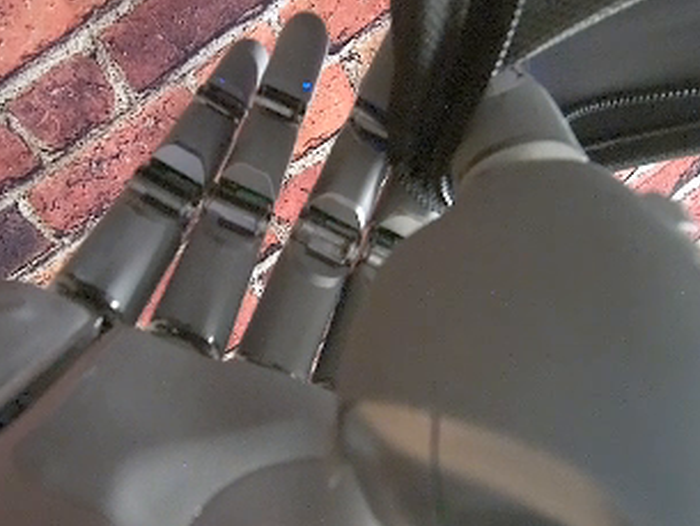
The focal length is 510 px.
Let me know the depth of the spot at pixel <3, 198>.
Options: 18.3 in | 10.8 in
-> 18.3 in
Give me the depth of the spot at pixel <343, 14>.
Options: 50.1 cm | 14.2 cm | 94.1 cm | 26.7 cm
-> 50.1 cm
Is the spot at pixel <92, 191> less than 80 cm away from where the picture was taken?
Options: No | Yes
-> Yes
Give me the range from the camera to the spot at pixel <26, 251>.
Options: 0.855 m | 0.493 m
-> 0.493 m
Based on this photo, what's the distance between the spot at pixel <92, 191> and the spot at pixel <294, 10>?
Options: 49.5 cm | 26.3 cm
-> 26.3 cm
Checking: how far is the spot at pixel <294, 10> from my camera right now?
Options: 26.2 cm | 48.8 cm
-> 48.8 cm
